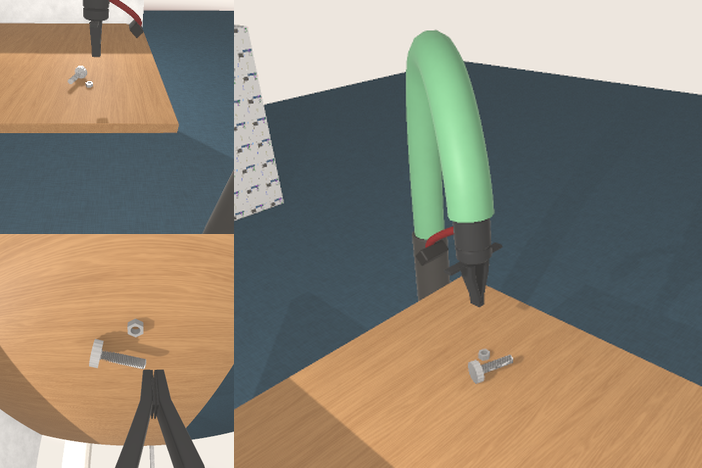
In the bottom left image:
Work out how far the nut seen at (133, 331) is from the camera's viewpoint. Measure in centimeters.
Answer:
Depth: 19.6 cm.
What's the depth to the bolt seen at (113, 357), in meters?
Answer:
Roughly 0.208 m.
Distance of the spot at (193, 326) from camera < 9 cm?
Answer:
no
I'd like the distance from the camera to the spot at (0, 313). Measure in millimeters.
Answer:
Looks like 198 mm.
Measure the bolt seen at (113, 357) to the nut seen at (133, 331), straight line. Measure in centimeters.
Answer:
Around 4.4 cm.
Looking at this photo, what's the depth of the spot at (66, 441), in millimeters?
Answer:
Somewhere near 1397 mm.
